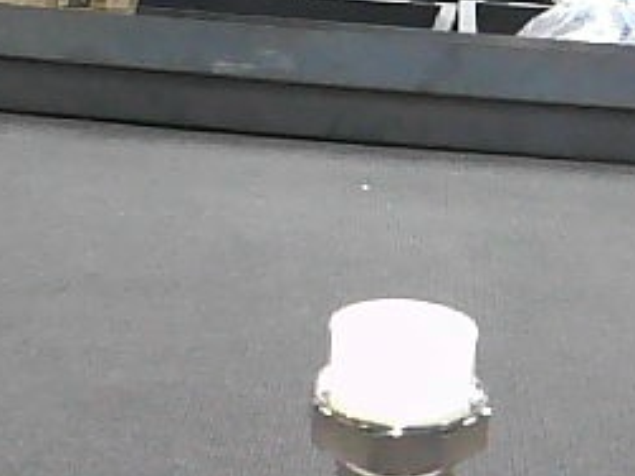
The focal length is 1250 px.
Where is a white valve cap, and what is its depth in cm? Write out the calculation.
Pixel: (400, 370)
Edge pixels: (327, 363), (474, 363)
Size in pixels = 474 - 327 = 147 px
Physical size ≈ 3.9 cm
Distance from the camera = focal length × physical size / size in pixels = 1250 × 3.9 / 147 = 33.2 cm
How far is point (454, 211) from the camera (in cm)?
77.8
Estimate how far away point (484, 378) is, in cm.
56.1
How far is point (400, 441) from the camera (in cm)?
31.8
